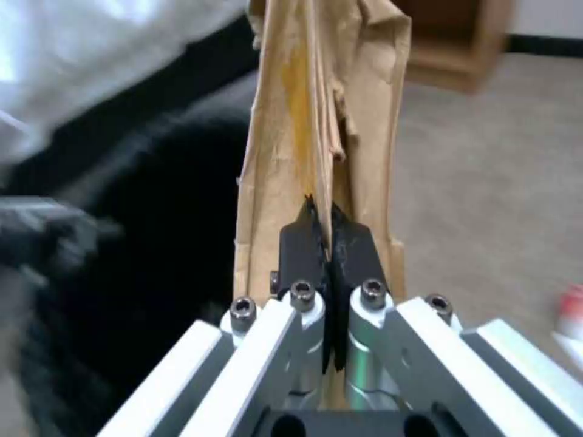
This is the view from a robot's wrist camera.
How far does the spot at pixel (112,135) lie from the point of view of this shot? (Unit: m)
Approximately 0.625 m.

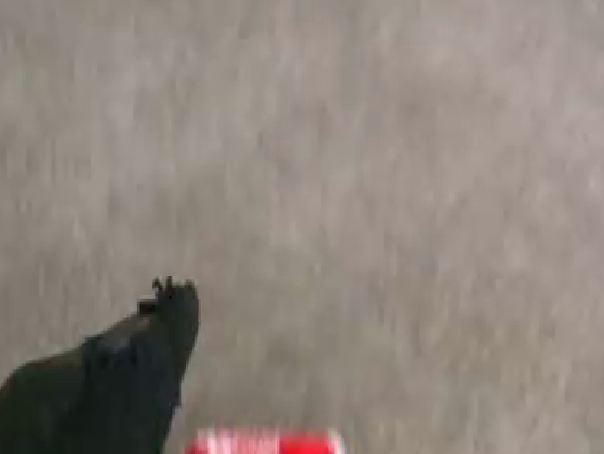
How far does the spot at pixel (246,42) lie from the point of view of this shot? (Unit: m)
Approximately 0.341 m.

